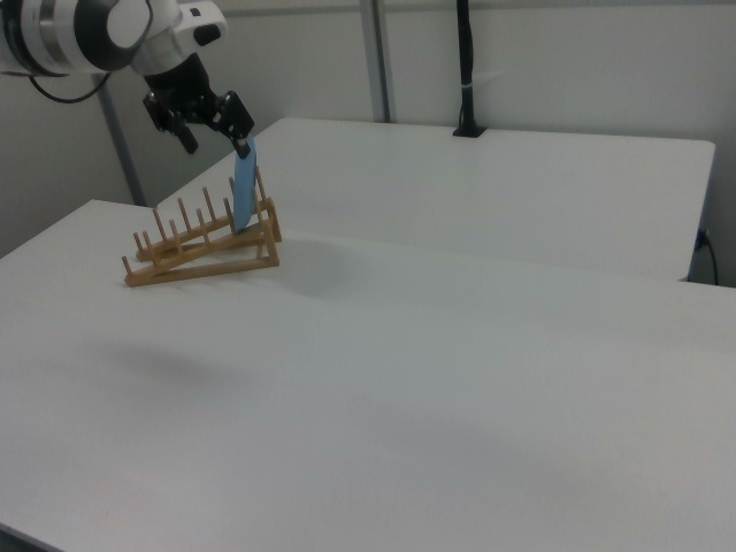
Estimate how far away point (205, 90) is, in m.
0.91
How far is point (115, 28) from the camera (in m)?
0.74
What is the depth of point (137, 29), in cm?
76.4
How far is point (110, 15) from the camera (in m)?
0.73
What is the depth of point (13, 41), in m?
0.75
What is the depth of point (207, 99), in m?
0.92
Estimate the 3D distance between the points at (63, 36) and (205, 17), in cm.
19.1
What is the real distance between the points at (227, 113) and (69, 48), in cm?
23.0
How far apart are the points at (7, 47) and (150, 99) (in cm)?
22.4
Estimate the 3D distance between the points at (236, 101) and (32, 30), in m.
0.26
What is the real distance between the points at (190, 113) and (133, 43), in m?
0.18
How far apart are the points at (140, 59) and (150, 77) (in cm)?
4.2
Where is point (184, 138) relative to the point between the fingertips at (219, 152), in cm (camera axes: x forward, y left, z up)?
-0.8, 4.8, 1.9
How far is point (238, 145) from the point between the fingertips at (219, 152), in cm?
5.6
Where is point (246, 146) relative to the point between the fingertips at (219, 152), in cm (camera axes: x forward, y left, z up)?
-3.6, -4.7, 0.2
